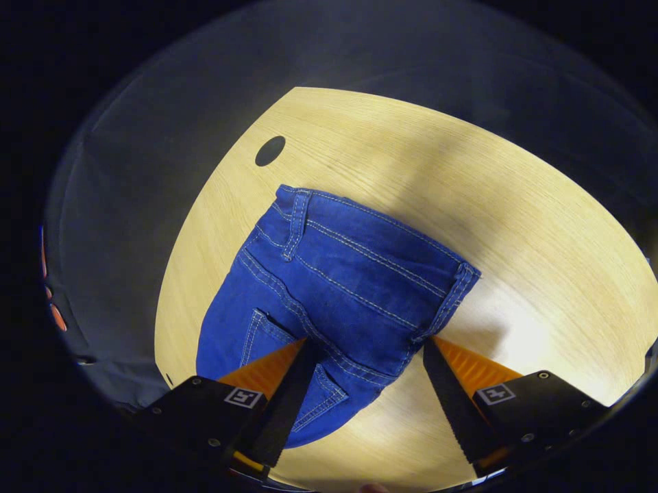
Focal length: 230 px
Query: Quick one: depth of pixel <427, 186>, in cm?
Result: 14.9cm
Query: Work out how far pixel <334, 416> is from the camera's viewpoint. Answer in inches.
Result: 5.0in
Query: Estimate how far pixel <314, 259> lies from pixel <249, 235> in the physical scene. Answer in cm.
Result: 9.5cm
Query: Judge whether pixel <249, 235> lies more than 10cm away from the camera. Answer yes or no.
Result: Yes
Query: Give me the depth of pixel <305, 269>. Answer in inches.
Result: 7.0in
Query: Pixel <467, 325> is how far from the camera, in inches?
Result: 4.4in
